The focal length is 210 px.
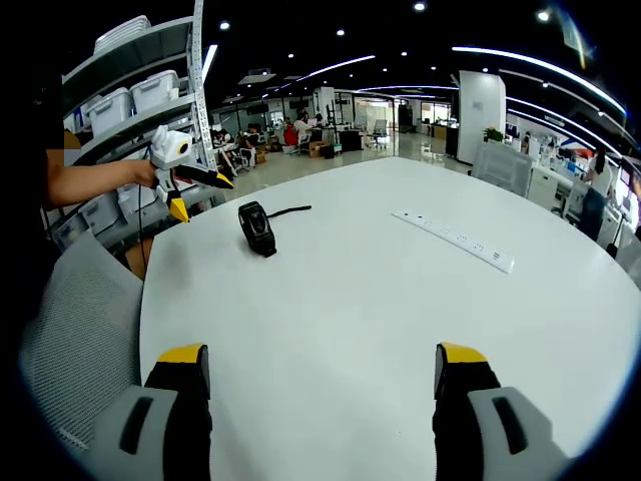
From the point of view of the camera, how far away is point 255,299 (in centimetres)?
29.8

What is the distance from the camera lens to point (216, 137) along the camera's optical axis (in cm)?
405.6

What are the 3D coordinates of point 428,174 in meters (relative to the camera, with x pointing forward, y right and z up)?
(0.760, 0.423, 0.301)

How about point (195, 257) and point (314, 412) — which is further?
point (195, 257)

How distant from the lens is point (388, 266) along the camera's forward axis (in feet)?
1.097

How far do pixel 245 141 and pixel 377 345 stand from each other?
475.2 cm

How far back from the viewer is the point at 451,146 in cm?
443.6

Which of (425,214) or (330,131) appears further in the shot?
(330,131)

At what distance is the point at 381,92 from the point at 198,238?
694.3 centimetres

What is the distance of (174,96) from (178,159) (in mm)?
910

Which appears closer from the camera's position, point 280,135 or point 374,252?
point 374,252

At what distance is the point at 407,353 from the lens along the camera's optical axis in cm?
20.7

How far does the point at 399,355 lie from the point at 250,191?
319.7cm

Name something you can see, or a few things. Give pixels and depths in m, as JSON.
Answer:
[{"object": "power strip", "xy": [453, 238], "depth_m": 0.379}, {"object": "tape measure", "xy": [256, 227], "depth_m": 0.361}]

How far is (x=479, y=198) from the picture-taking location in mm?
550

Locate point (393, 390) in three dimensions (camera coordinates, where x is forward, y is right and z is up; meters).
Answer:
(0.173, 0.070, -0.145)

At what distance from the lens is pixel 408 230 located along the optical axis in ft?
1.370

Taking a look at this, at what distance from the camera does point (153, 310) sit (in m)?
0.277
